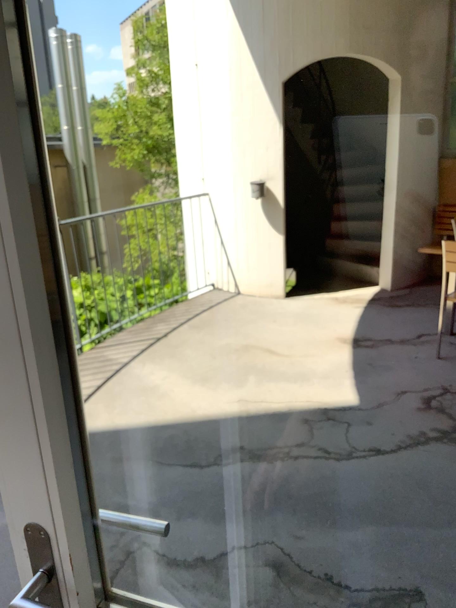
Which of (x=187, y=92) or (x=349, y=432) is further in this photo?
(x=349, y=432)

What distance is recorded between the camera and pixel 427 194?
3.01 feet

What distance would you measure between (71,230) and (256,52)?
3.71 ft

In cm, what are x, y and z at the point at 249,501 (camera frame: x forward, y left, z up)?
(213, -9, -85)

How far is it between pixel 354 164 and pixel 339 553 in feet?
3.35

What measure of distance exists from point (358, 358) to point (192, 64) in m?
0.70

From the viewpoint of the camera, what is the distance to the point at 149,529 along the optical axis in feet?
4.96

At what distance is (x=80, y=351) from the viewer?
1.46 m

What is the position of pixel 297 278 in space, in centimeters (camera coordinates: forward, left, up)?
(230, -31, 9)

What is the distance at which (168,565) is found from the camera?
1.90 metres

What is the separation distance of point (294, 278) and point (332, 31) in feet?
3.65

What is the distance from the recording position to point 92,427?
1385 mm

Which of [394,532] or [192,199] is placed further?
[394,532]

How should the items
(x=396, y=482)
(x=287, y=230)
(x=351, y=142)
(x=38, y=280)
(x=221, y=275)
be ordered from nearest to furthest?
(x=38, y=280)
(x=351, y=142)
(x=221, y=275)
(x=396, y=482)
(x=287, y=230)

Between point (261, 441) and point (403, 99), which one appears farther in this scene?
point (261, 441)

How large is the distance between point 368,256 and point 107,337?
0.77 m

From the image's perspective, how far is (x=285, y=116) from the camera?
7.18ft

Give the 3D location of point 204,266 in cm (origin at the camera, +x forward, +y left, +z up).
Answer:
(109, 5, 7)

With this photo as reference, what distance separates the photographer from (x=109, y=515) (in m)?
1.49

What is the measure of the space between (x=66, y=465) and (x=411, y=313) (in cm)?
77

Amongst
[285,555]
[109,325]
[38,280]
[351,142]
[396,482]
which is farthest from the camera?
[285,555]

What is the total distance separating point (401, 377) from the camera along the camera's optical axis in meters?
1.10

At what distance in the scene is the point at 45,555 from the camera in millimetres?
650
